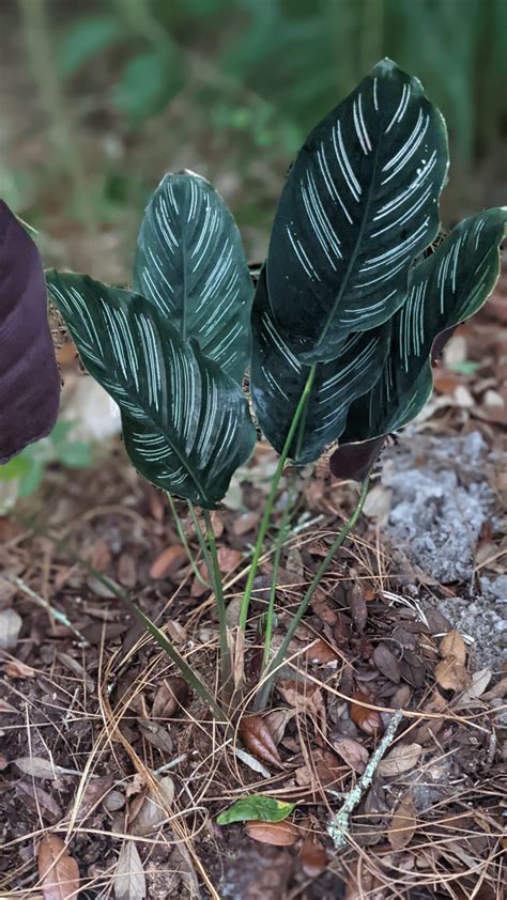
Question: Guess the length of the leaf with white stripes seen at <356, 212>.
Answer: 171 millimeters

Question: Grasp planning: width of the dry leaf seen at <57, 869>?
Answer: 24 millimeters

Question: Ignore everything else; how wide is the green stem seen at <273, 498>?
Answer: 4 millimeters

